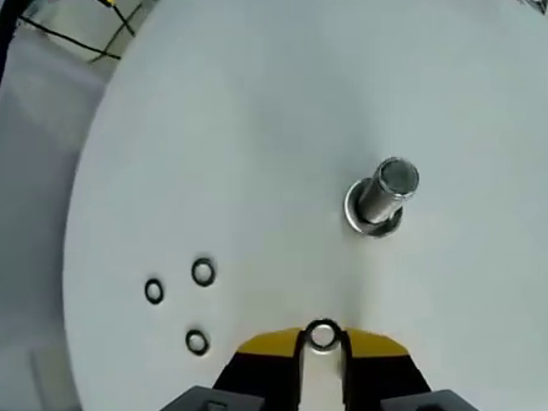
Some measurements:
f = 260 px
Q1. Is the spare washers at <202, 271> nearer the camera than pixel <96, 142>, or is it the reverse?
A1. The spare washers at <202, 271>

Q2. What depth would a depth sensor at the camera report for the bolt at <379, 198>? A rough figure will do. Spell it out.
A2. Eleven centimetres

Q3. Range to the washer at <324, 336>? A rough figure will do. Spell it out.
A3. Twelve centimetres

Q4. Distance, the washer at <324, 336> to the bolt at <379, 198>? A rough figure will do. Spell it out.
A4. Eight centimetres

